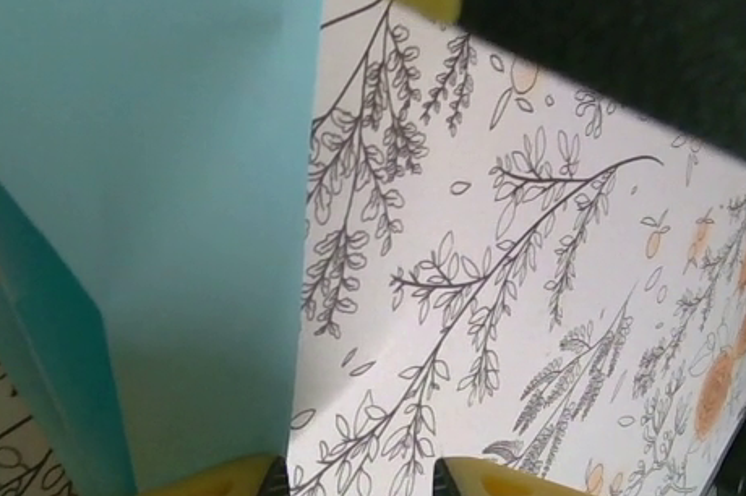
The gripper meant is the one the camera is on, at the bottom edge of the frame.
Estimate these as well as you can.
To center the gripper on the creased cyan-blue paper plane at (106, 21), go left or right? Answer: left
